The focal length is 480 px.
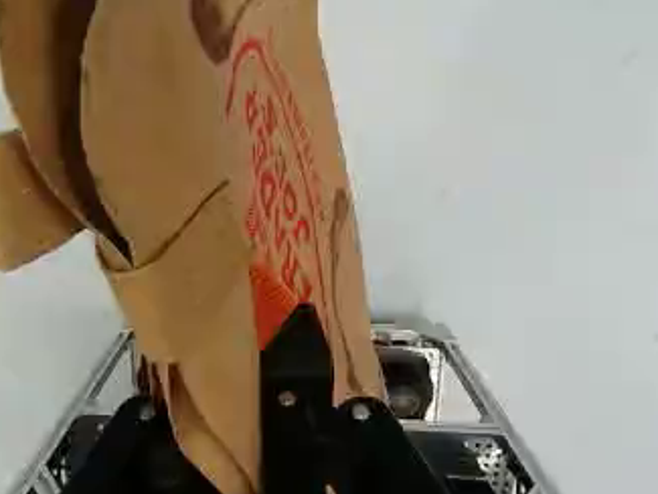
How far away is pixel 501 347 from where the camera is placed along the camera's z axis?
3.111 feet

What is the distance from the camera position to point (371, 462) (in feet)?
0.40

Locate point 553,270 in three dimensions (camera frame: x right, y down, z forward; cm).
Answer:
(37.8, 3.6, 90.8)

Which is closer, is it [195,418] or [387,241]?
[195,418]

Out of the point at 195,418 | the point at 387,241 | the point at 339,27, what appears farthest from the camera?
the point at 387,241

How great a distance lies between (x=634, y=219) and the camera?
889 mm

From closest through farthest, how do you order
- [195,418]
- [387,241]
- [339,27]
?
[195,418], [339,27], [387,241]

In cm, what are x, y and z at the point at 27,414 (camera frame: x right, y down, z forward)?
(-60.2, 33.6, 91.1)

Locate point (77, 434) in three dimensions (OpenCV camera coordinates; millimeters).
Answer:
(-295, 221, 547)

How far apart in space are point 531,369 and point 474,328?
0.13 m

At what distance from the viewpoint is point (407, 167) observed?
82.6 centimetres

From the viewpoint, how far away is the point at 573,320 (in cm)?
94.2

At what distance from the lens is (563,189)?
2.828 feet

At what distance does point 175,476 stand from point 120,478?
0.069 ft

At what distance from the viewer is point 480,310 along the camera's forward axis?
3.025 feet

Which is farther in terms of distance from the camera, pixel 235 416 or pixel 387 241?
pixel 387 241

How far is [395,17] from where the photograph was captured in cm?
74.6

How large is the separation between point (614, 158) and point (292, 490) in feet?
2.94

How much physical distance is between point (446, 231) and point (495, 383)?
12.23 inches

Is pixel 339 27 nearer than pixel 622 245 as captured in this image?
Yes

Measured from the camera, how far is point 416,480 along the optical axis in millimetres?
115

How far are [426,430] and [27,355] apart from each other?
739mm

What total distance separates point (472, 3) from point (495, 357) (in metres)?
0.61
